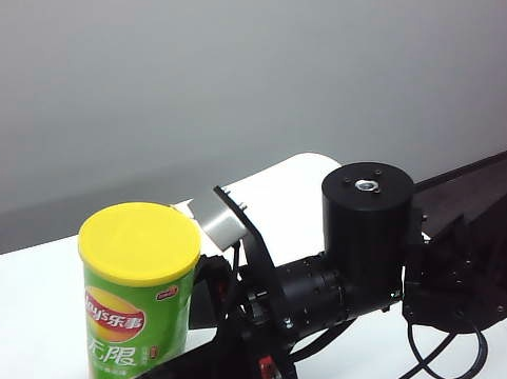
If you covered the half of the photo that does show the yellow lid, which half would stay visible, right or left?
Right.

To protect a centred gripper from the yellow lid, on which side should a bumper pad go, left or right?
Left.

